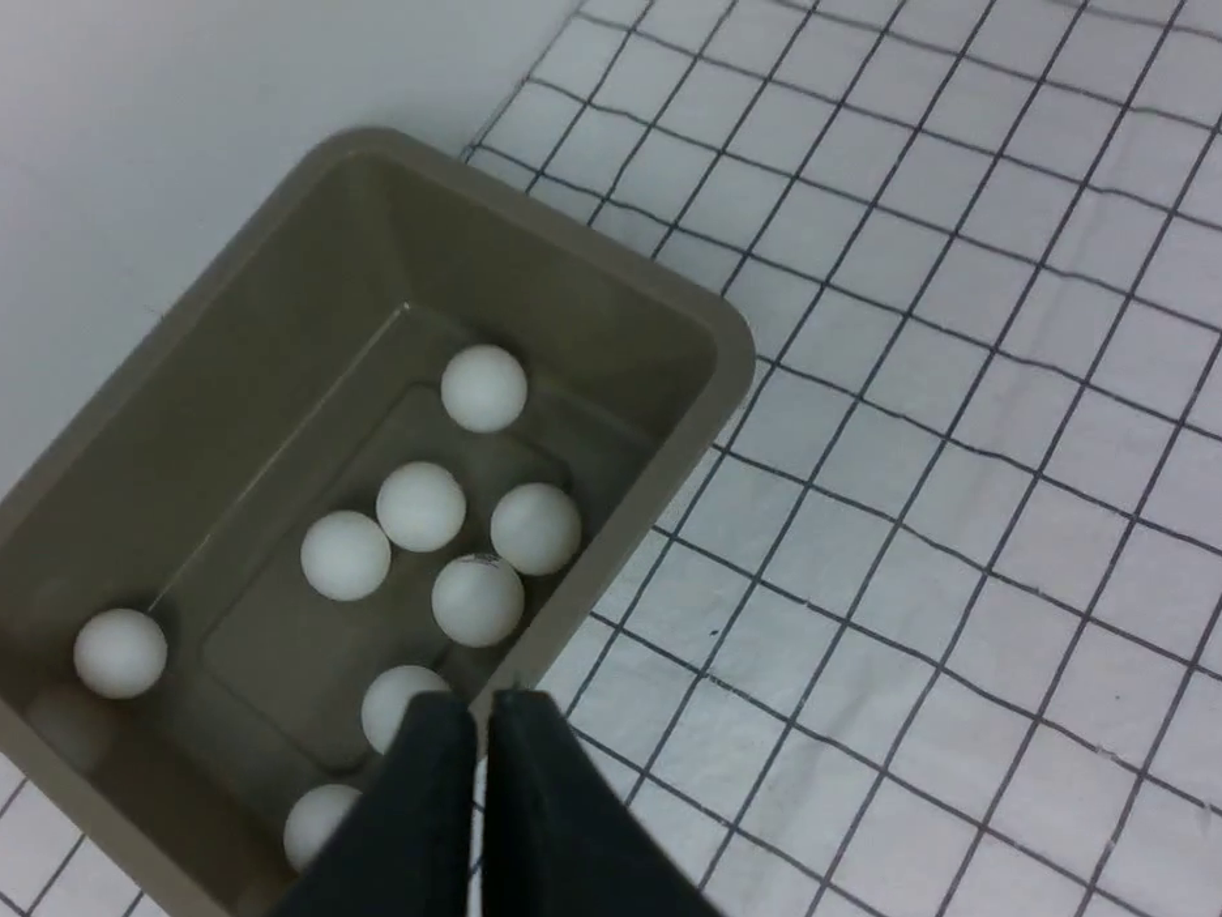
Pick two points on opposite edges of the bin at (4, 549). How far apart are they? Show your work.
Physical size ≈ 29.8 cm
Edges: (70, 817), (587, 228)
Size in the image = √((587 − 70)² + (817 − 228)²) = 784 px
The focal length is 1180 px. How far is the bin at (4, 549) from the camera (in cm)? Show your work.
Distance from the camera = focal length × physical size ÷ size in the image = 1180 × 29.8 ÷ 784 = 44.9 cm
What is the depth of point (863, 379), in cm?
52.0
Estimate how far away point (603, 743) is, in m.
0.48
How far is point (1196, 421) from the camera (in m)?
0.48
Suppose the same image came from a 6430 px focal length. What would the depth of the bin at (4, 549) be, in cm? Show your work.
Distance from the camera = focal length × physical size ÷ size in the image = 6430 × 29.8 ÷ 784 = 244.4 cm
